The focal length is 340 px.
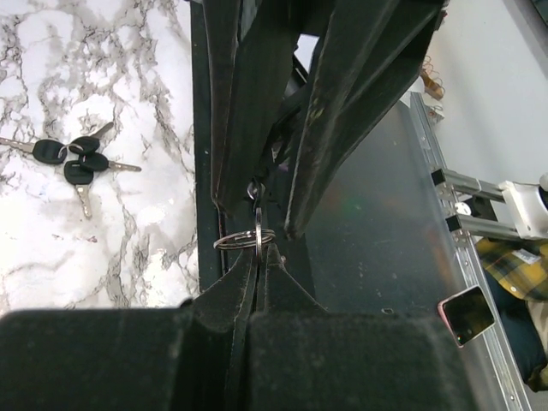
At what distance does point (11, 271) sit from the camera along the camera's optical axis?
28.6cm

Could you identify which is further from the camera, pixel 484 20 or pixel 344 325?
pixel 484 20

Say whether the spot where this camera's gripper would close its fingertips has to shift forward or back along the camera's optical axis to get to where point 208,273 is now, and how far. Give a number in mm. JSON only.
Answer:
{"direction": "forward", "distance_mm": 233}

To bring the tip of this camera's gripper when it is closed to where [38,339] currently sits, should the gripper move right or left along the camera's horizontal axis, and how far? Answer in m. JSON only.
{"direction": "left", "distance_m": 0.017}

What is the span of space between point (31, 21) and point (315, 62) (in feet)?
1.510

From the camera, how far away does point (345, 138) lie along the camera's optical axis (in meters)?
0.110

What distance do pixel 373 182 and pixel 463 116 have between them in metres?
1.979

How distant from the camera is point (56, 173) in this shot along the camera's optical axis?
13.21 inches

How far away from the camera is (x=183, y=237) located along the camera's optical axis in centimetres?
38.3

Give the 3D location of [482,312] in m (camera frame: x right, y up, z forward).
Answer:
(0.388, -0.195, 0.624)

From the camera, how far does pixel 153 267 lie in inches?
13.84

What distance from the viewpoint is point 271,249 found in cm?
13.5

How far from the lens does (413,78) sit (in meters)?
0.117

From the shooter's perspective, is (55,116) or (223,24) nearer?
(223,24)

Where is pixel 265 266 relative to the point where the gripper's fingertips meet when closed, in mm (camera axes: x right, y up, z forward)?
(3, -1, -36)

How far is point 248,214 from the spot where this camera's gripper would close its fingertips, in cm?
29.7

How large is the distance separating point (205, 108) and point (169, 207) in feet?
0.557

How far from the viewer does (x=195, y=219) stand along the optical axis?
400 mm

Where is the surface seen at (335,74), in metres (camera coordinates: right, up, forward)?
(0.014, 0.032, 0.079)

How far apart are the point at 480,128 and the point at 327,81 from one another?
2.430 m

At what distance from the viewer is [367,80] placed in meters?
0.095

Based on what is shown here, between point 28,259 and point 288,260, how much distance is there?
282 millimetres

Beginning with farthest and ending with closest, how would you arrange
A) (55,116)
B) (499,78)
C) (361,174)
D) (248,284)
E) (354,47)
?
1. (499,78)
2. (361,174)
3. (55,116)
4. (248,284)
5. (354,47)

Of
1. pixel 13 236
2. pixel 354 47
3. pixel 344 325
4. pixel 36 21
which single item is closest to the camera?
pixel 344 325

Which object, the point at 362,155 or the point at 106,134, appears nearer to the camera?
the point at 106,134

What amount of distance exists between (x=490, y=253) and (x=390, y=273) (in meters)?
0.481

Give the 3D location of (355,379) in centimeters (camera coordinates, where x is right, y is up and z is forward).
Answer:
(0.7, -1.5, 3.0)
